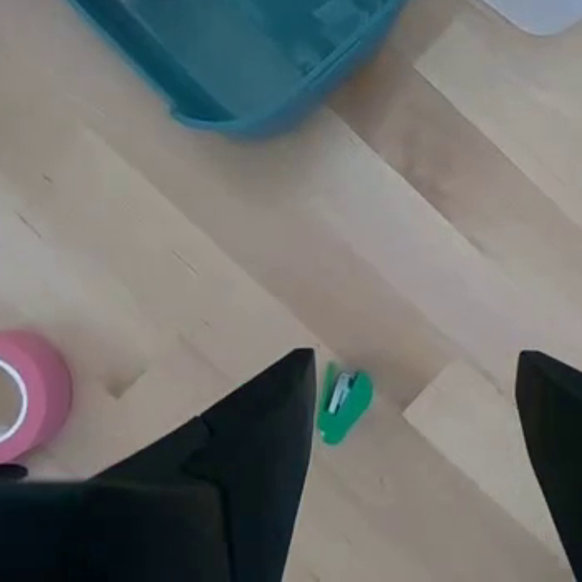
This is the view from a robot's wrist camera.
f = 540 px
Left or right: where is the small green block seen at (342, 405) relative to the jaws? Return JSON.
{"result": "left"}
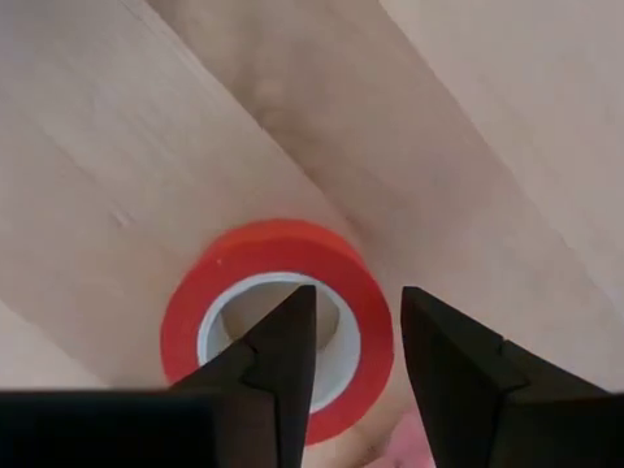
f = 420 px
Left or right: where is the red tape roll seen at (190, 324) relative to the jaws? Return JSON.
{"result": "left"}
